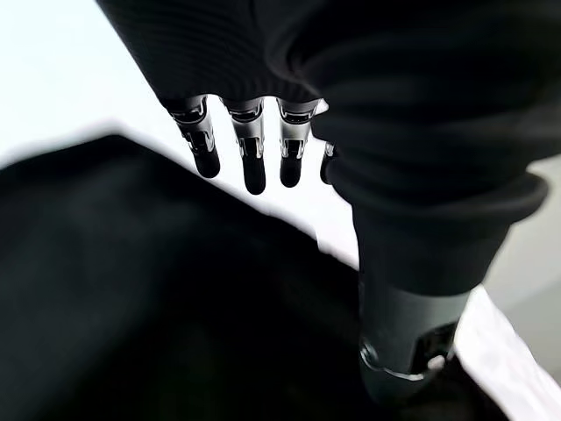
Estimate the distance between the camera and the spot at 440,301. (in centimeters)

8.1 cm

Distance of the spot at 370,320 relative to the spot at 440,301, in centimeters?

2.8 cm

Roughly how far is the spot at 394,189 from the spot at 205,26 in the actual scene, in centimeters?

6.1 cm

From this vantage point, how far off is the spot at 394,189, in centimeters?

6.7 cm

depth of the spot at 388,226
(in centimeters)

7.2 cm

